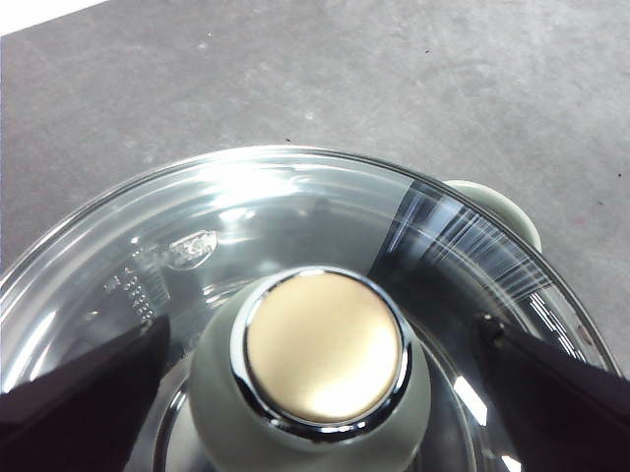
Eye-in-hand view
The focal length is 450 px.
**Question:** The lid at [171, 243], relative to the gripper: left side or right side?
**Answer:** left

